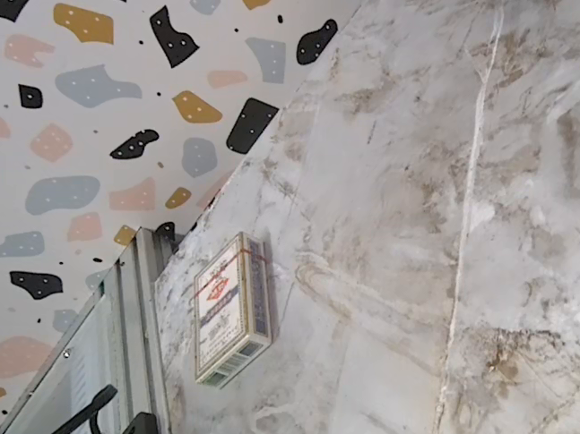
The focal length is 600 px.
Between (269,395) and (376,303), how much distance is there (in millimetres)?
99

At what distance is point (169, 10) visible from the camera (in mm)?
586

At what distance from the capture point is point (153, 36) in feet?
1.950

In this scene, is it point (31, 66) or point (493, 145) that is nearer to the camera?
point (493, 145)

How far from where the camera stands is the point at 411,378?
306 mm

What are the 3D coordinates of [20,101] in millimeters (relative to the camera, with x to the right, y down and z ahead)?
(-201, -82, 609)

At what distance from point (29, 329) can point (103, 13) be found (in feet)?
1.036

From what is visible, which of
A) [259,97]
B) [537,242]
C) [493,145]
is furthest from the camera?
[259,97]

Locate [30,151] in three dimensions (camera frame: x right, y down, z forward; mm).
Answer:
(-203, -46, 631)

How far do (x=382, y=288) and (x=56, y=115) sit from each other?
0.370 m

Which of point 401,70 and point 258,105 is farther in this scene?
point 258,105

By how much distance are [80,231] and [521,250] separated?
0.494 metres

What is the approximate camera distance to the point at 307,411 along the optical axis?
0.366 m

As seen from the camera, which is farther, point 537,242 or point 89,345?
point 89,345

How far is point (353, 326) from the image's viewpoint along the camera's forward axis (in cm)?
36.2

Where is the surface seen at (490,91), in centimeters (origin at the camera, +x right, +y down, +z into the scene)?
(11.6, -6.9, 34.4)

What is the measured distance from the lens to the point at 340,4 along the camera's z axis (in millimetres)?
598

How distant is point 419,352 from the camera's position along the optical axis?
0.310 m

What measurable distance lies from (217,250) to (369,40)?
19.9 cm

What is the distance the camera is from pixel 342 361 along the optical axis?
35.7cm

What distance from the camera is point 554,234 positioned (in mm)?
267

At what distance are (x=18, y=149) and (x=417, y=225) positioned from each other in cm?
40.1

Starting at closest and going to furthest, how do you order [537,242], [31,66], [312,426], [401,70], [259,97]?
[537,242]
[312,426]
[401,70]
[31,66]
[259,97]
